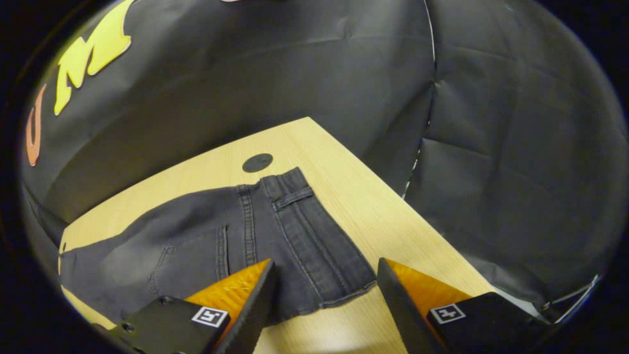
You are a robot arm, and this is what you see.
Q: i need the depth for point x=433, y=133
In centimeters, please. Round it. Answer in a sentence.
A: The depth of point x=433, y=133 is 57 cm.
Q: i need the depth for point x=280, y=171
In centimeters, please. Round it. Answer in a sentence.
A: The depth of point x=280, y=171 is 30 cm.
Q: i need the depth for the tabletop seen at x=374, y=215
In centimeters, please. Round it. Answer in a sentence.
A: The depth of the tabletop seen at x=374, y=215 is 20 cm.
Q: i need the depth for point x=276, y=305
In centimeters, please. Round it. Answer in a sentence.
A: The depth of point x=276, y=305 is 13 cm.
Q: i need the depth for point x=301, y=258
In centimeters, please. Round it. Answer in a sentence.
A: The depth of point x=301, y=258 is 16 cm.
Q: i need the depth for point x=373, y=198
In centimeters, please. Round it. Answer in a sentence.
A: The depth of point x=373, y=198 is 22 cm.
